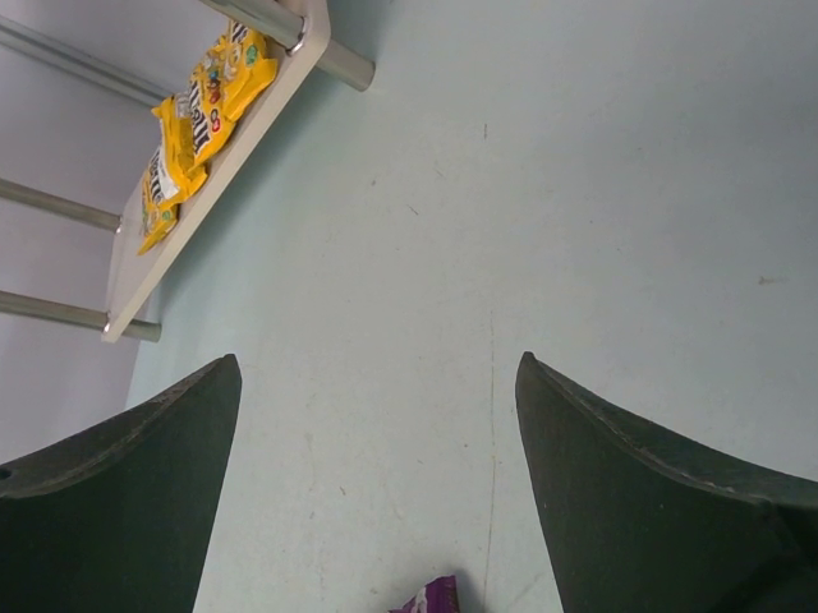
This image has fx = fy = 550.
Query: Looking down from my wrist, is the candy bag at (251,69) off to my left? (yes/no)
Result: yes
Query: How far forward until the jaws are level with the candy bag at (251,69)? Report lengths in cm.
Result: 31 cm
